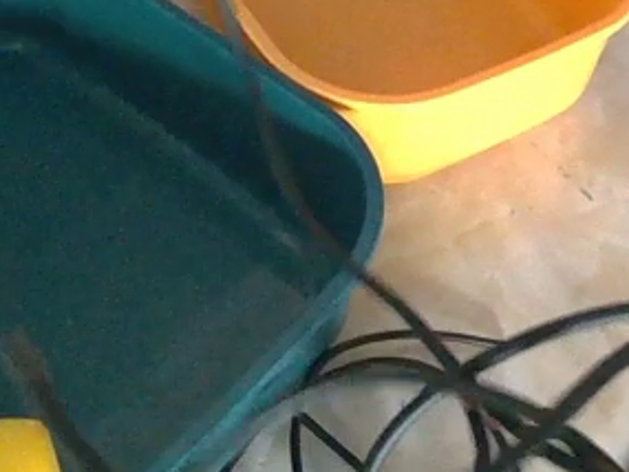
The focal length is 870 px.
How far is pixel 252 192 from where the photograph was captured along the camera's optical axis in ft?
1.11

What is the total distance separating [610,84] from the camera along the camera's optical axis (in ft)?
1.25

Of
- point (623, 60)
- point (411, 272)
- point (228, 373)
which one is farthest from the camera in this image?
point (623, 60)

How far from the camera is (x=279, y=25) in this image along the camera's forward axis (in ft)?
1.31

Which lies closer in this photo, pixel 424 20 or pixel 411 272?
pixel 411 272

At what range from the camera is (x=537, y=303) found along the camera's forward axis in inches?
12.60

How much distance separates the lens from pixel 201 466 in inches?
10.18

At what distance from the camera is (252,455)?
293 millimetres

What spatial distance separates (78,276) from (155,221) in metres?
0.03

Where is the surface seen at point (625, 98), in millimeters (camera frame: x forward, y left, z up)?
(375, -140, 62)

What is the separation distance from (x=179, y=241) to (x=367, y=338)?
8.0 cm

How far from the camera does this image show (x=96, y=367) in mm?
310

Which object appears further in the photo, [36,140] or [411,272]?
[36,140]

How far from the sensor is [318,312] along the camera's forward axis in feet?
0.81

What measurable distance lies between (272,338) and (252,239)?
0.04m

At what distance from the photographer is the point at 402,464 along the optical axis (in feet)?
0.95

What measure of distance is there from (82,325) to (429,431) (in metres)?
0.12

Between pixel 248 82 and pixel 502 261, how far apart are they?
4.60 inches

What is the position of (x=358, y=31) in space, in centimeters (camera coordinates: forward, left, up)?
(39.6, -2.0, 9.4)

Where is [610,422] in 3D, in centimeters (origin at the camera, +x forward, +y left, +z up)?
(29.3, -10.1, -6.4)

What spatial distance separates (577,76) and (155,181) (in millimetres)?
172

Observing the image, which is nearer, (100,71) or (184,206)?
(184,206)

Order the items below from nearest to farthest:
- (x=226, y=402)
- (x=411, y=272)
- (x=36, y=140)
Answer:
1. (x=226, y=402)
2. (x=411, y=272)
3. (x=36, y=140)
